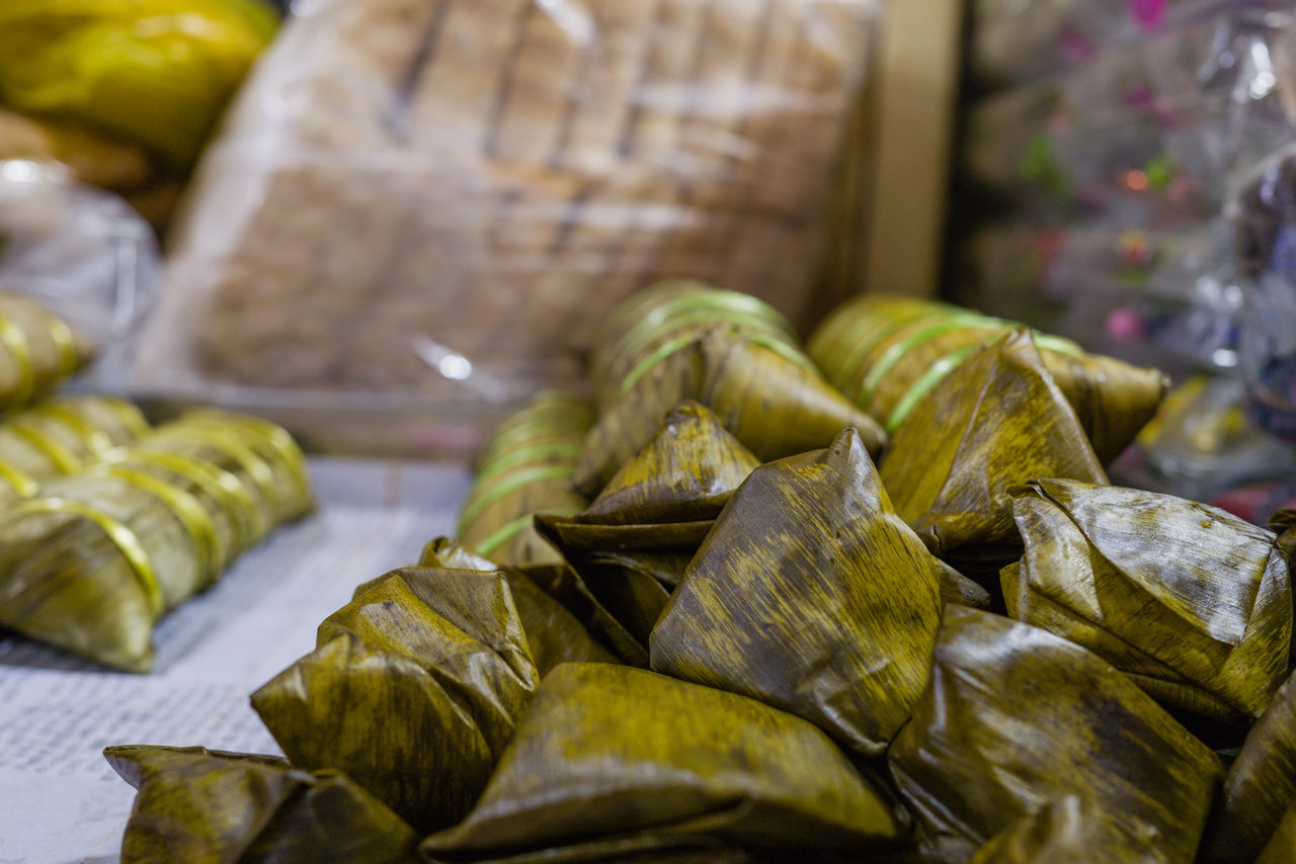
Let me know the depth of the leaf parcel with green band at 945,341. Measure in cm. Digits only.
40.8
Give an estimate of the distance between the surface at 547,52 and the leaf parcel with green band at 945,341. Measure in cm. Digits only.
30.2
Is the green leaf wrapping at 809,599 more than 40 centimetres from where the picture was taken? Write 1 for yes and 0 for no.
0
